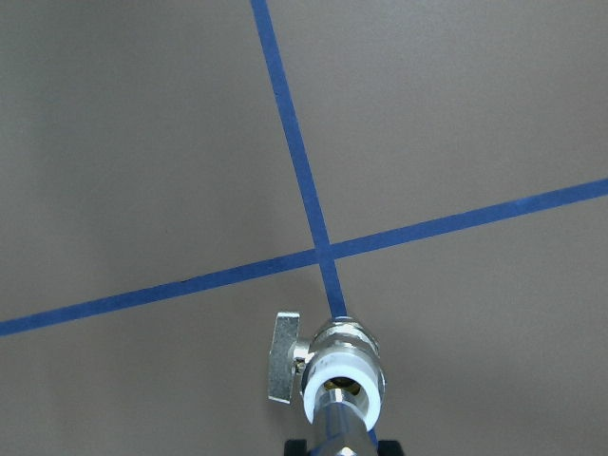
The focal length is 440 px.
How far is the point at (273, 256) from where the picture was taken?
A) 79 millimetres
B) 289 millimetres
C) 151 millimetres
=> B
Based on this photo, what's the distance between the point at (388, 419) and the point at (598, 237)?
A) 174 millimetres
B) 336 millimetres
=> A
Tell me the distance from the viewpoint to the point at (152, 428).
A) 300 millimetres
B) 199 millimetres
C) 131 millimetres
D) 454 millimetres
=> A
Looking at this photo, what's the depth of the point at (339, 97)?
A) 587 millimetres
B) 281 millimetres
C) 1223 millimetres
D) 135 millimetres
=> B
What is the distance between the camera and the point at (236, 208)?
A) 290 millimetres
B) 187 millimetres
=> A
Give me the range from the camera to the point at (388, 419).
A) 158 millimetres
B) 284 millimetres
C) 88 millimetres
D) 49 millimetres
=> B
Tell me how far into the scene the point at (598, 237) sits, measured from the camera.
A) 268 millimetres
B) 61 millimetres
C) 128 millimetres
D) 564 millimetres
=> A
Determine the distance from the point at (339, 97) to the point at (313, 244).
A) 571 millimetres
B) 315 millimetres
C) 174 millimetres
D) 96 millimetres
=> D
